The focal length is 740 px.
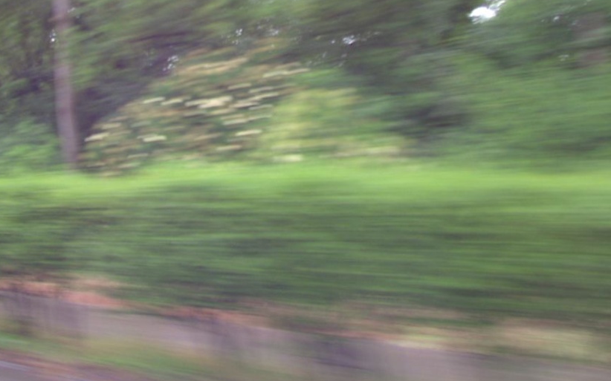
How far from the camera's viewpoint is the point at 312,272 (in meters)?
5.22

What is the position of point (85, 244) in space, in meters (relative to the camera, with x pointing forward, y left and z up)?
(6.36, 1.94, -0.47)

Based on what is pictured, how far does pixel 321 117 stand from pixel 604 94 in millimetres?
4125

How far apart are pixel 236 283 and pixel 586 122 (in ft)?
22.4

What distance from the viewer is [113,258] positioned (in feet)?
20.0

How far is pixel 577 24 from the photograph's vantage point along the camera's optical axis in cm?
1582

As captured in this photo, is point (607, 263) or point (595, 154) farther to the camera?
point (595, 154)

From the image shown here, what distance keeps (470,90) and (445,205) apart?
30.3 feet

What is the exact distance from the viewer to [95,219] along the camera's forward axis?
20.2 ft

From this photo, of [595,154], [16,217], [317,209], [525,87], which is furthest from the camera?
[525,87]

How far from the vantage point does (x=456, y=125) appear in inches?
573

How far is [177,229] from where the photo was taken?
5.75m

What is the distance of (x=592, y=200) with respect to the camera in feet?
14.2

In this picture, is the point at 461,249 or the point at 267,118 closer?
the point at 461,249

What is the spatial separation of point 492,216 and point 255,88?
994 cm

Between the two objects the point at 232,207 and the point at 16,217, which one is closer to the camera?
the point at 232,207

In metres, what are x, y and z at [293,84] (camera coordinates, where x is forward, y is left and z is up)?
(14.35, 0.25, 1.97)

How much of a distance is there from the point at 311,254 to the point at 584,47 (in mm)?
10683

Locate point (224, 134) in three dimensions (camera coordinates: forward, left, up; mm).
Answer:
(14045, 1536, 1027)

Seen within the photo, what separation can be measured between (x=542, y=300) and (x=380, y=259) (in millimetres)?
963

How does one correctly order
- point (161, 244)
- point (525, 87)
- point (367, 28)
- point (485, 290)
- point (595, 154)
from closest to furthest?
point (485, 290)
point (161, 244)
point (595, 154)
point (525, 87)
point (367, 28)

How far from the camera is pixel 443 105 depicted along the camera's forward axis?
560 inches

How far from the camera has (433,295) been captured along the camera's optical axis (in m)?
4.75
